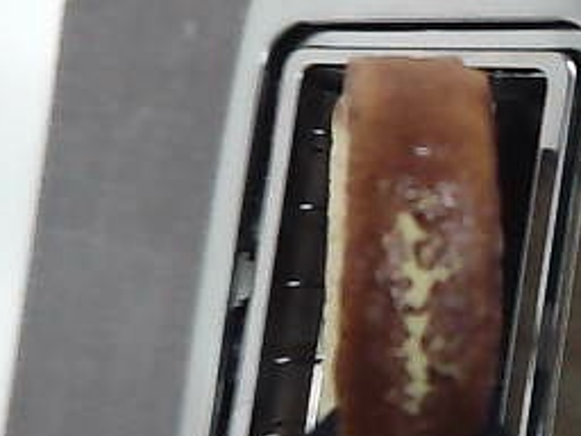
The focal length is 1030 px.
When you look at this picture and think about how far things are from the camera, which would you say is nearer, pixel (532, 87) or pixel (228, 207)?
Pixel (532, 87)
How far is pixel (225, 305) to pixel (470, 89)? Report lengths in inches.
9.2 inches
distance pixel (155, 330) and pixel (228, 207)
Report lengths in inches.
12.1 inches
